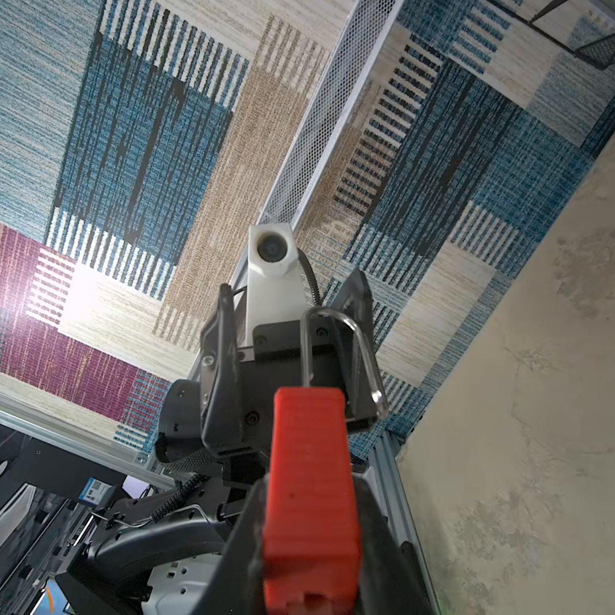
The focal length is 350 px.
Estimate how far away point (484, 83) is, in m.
0.52
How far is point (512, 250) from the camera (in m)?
0.60
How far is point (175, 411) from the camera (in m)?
0.27
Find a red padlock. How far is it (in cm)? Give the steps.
Location: (310, 479)
Edges: (266, 501), (355, 501)
Size in the image = 355 - 266 = 89 px
Physical size ≈ 1.9 cm
Distance = focal length · physical size / size in the image = 350 · 1.9 / 89 = 7.5 cm
